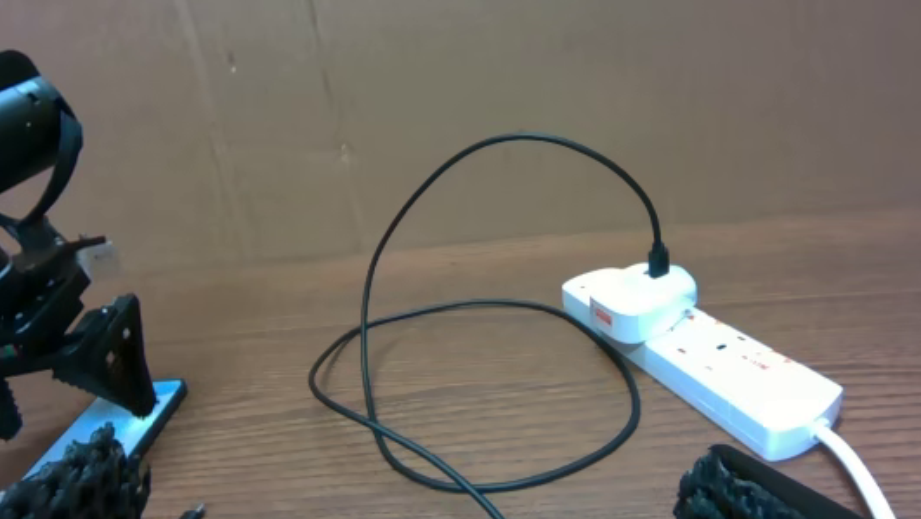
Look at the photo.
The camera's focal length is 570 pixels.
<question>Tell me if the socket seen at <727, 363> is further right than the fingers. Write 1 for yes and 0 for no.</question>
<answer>1</answer>
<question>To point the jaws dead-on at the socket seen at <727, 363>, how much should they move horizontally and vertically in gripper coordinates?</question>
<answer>18.4 cm right / 12.6 cm down</answer>
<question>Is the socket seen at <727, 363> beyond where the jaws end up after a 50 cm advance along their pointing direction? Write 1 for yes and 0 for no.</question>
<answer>0</answer>
